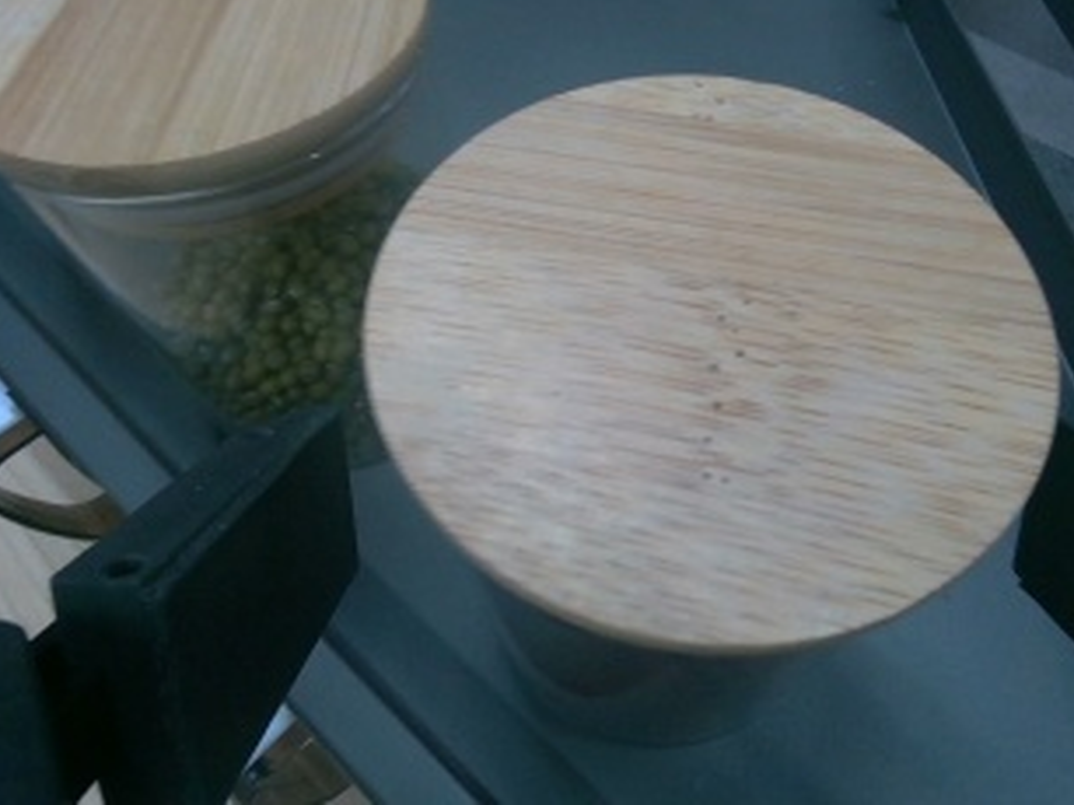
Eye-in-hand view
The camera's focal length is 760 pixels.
What's the actual width across the wooden lid located at (715, 348)?
Answer: 2.4 inches
Find the distance between the wooden lid located at (715, 348) and the jar located at (173, 96).
Answer: 2.8 inches
closest to cam between the jar located at (173, 96) and the wooden lid located at (715, 348)?
Answer: the wooden lid
